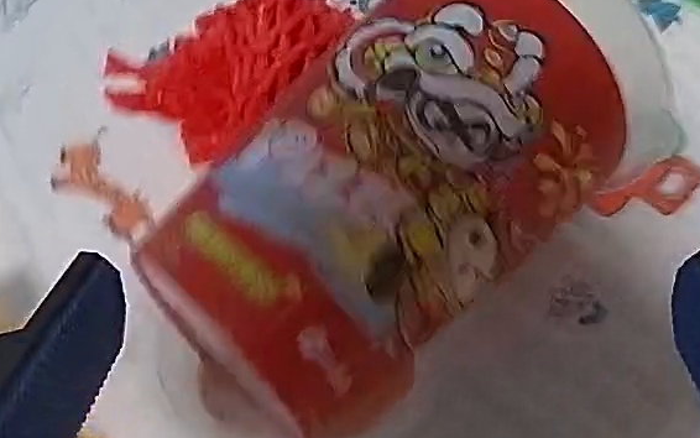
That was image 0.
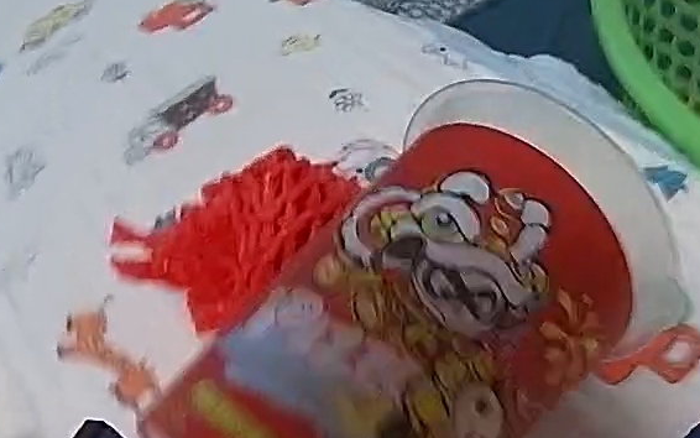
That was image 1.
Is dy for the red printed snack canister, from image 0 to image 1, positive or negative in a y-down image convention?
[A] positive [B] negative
A
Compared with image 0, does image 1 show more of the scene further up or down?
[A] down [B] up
B
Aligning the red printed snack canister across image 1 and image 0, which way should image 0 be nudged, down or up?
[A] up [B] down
B
